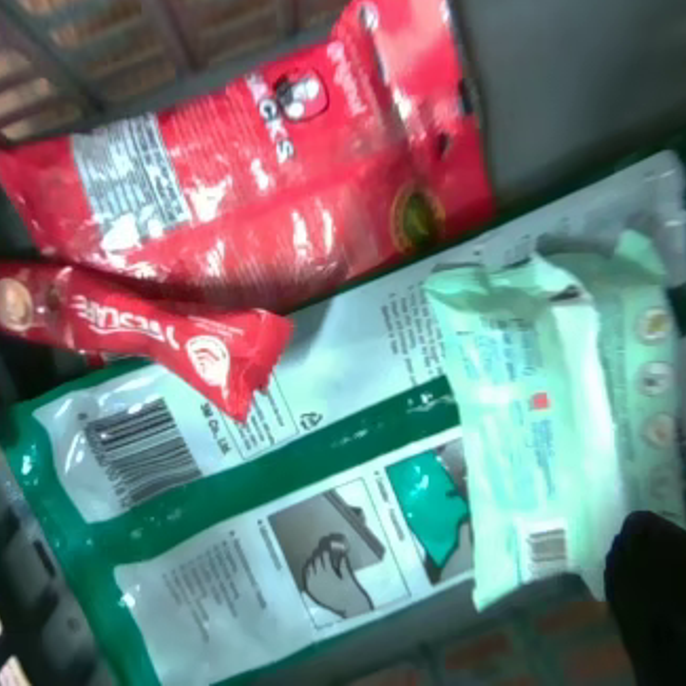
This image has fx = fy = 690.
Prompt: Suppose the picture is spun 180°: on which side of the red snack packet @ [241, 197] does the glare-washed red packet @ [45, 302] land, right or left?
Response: right

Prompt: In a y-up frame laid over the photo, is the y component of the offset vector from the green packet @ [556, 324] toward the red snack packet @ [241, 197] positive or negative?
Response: positive

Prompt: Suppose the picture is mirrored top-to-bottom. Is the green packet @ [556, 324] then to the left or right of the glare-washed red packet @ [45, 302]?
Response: right

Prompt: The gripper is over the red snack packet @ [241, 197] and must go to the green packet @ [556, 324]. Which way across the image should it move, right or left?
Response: right

